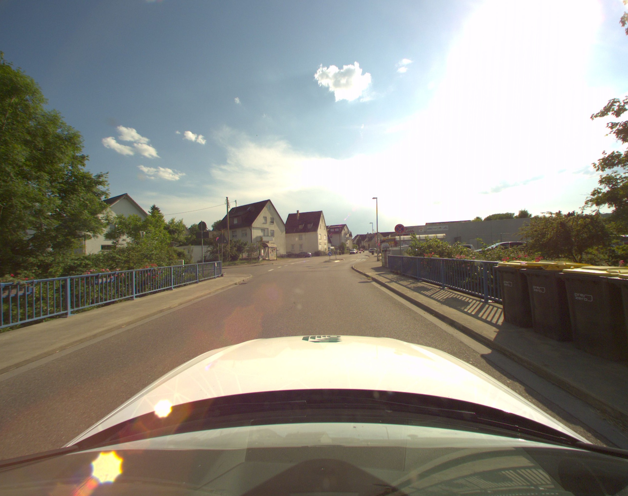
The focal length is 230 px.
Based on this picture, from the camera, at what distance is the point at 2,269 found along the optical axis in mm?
10543

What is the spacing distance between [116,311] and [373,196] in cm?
2835

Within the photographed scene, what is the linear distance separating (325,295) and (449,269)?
13.2ft

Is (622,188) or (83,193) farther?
(83,193)

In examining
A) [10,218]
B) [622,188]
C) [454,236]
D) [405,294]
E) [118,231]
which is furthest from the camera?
[454,236]

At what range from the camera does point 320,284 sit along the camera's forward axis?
10.1 m

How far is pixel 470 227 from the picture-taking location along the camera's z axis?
34.1 m

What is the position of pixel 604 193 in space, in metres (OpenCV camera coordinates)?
(10.84, -1.98, 8.90)

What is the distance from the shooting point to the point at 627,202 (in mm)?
8704

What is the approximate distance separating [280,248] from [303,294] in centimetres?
4377

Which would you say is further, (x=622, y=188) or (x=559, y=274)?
(x=622, y=188)

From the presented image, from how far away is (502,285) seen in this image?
14.3 feet

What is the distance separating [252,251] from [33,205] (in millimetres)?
22444

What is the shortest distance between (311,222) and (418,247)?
174 feet

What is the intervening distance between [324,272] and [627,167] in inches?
561

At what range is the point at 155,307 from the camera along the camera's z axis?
21.6ft

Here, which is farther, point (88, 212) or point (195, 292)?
point (88, 212)

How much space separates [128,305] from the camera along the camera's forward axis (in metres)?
7.11

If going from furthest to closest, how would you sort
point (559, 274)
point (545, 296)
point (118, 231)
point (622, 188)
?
point (118, 231)
point (622, 188)
point (545, 296)
point (559, 274)

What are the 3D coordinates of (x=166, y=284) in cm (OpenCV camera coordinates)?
(-738, 181, 1142)

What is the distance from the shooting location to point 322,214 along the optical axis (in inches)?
2695

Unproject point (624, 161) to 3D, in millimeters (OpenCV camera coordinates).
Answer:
(10976, -3023, 8438)

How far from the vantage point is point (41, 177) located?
1141 centimetres
